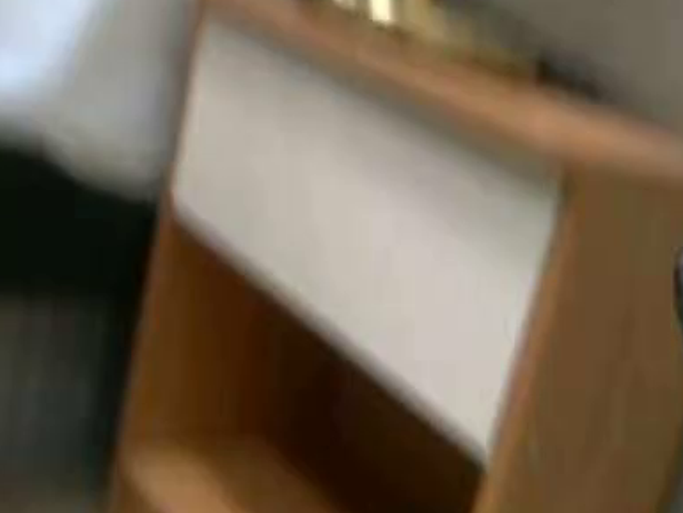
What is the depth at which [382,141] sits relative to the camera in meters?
0.590

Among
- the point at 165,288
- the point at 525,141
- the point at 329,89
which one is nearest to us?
the point at 525,141

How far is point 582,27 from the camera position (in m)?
0.814

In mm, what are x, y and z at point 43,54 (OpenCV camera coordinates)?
(-231, -117, 649)

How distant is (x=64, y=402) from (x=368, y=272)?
0.402 m

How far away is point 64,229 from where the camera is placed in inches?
29.84

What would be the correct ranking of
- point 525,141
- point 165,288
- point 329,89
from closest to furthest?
1. point 525,141
2. point 329,89
3. point 165,288

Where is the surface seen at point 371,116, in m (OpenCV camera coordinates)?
(0.018, -0.072, 0.598)

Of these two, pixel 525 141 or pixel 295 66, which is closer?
pixel 525 141

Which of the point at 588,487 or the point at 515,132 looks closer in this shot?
the point at 515,132

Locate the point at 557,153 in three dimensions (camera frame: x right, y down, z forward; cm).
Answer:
(11.9, -4.3, 50.0)

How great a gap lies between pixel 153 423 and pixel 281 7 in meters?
0.341

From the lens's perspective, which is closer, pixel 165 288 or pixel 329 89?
pixel 329 89

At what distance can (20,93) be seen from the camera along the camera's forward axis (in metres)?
0.643

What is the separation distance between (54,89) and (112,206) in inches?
5.46

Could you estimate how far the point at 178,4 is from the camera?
2.374 ft

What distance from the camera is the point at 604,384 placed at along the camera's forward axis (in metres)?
0.603

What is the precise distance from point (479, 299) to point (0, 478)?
0.530 meters

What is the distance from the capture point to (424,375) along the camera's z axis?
0.567 m

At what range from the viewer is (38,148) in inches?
27.66

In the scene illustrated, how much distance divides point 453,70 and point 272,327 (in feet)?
1.170

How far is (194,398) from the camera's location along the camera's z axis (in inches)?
33.82

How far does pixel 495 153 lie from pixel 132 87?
1.086ft
